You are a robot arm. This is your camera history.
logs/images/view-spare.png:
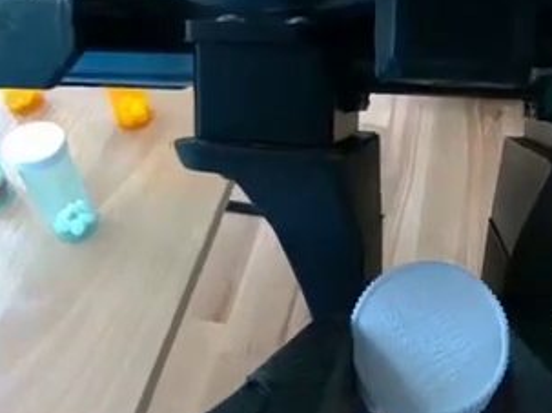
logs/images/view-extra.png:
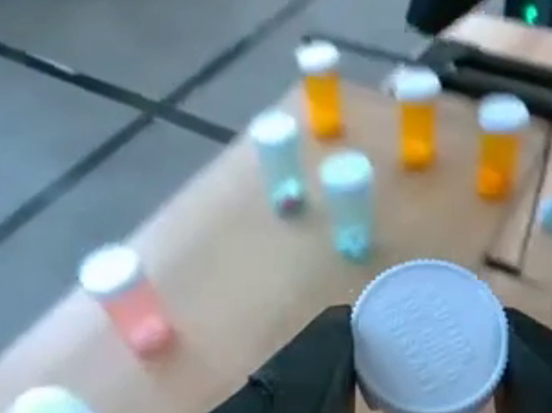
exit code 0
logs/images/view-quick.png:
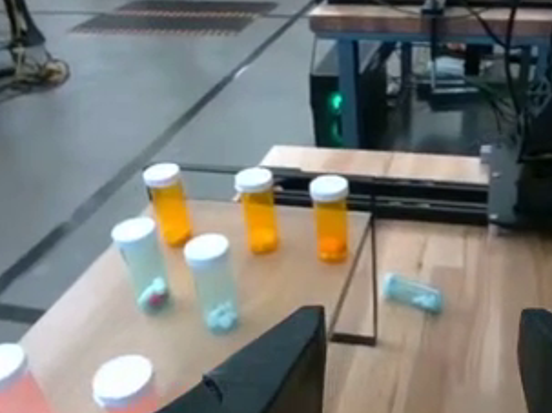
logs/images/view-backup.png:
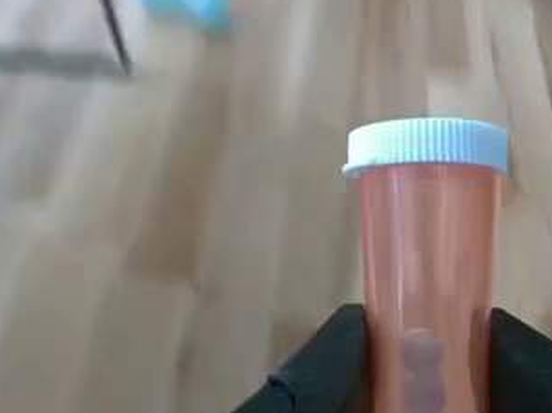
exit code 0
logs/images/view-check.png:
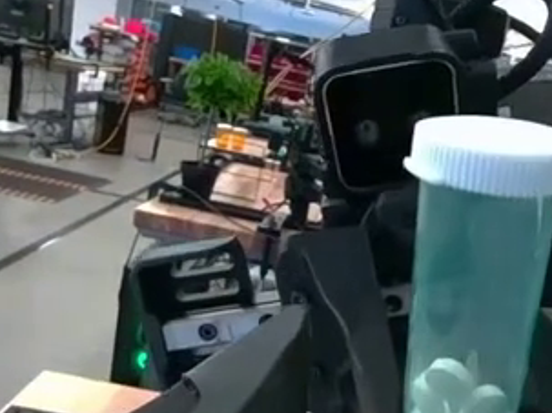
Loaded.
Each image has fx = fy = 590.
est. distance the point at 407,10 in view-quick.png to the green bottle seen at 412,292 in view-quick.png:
131.0 centimeters.
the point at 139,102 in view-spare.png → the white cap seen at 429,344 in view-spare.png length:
31.9 centimeters.
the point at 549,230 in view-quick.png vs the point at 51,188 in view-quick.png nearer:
The point at 549,230 in view-quick.png.
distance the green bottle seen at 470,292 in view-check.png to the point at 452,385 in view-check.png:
1.9 centimeters.
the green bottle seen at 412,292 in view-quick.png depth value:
59.5 centimeters.
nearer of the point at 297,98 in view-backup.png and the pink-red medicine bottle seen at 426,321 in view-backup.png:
The pink-red medicine bottle seen at 426,321 in view-backup.png.
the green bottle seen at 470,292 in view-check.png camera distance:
10.2 centimeters.
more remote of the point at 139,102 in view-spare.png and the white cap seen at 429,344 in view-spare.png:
The point at 139,102 in view-spare.png.
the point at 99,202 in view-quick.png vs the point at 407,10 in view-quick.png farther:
The point at 99,202 in view-quick.png.
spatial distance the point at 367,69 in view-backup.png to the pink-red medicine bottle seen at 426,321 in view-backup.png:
34.0 centimeters.
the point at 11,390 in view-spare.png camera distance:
27.6 centimeters.
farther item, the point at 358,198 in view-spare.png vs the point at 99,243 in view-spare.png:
The point at 99,243 in view-spare.png.
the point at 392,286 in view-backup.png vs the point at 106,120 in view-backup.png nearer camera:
The point at 392,286 in view-backup.png.
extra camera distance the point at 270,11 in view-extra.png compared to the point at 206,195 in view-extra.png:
228.1 centimeters.
